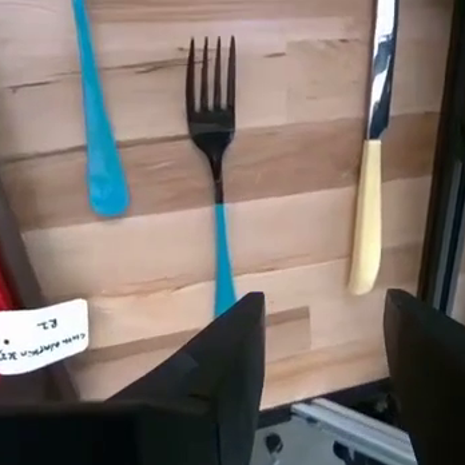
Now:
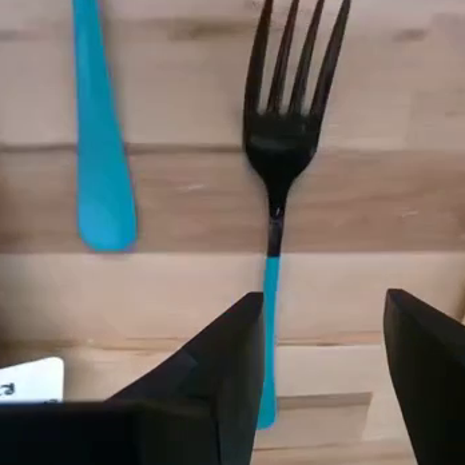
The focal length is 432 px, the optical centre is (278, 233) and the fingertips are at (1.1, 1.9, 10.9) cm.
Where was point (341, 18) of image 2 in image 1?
[232, 51]
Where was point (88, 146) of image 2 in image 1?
[94, 146]
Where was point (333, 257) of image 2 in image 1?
[259, 201]
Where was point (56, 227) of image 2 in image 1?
[75, 205]
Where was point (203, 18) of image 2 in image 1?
[154, 61]
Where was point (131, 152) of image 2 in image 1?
[121, 147]
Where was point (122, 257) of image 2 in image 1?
[120, 221]
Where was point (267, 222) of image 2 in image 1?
[212, 183]
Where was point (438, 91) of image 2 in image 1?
[300, 85]
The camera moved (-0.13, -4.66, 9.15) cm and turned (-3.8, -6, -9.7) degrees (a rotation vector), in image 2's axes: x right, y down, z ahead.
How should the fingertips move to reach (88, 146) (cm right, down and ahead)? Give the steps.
Same point in image 1: (94, 146)
Lens distortion: small
Without the rotation = (94, 146) rotated by (3.8, 6, 9.7) degrees = (162, 94)
Shift in x = 162 − 88 = 74 px
Pixels from centre = 162 − 278 = -116 px
Depth = (focal length × move right − pixels from centre × move ahead) ÷ shift = (432 × (-0.13) − (-116) × 9.15) ÷ 74 = (-56.16 − (-1061.4)) ÷ 74 = 1005.24 ÷ 74 = 13.6 cm
Right of the camera = (x − centre x) × depth ÷ focal length = (88 − 278) × 13.6 ÷ 432 = -6.0 cm
Down from the camera = (y − centre y) × depth ÷ focal length = (146 − 233) × 13.6 ÷ 432 = -2.7 cm
From the fingertips = (right, down, depth) − fingertips = (-6.0, -2.7, 13.6) − (1.1, 1.9, 10.9) = (-7.1, -4.6, 2.7) cm
If I closed now, would that point be between the fingertips? no
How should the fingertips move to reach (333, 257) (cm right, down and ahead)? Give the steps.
Same point in image 1: (259, 201)
Lens distortion: small
Without the rotation = (259, 201) rotated by (3.8, 6, 9.7) degrees = (312, 173)
Shift in y = 173 − 257 = -84 px
Pixels from centre = 173 − 233 = -60 px
Depth = (focal length × move down − pixels from centre × move ahead) ÷ shift = (432 × (-4.66) − (-60) × 9.15) ÷ (-84) = (-2013.12 − (-549)) ÷ (-84) = -1464.12 ÷ (-84) = 17.4 cm
Right of the camera = (x − centre x) × depth ÷ focal length = (333 − 278) × 17.4 ÷ 432 = 2.2 cm
Down from the camera = (y − centre y) × depth ÷ focal length = (257 − 233) × 17.4 ÷ 432 = 1.0 cm
From the fingertips = (right, down, depth) − fingertips = (2.2, 1.0, 17.4) − (1.1, 1.9, 10.9) = (1.1, -0.9, 6.5) cm
If I closed now, would that point be between the fingertips? no
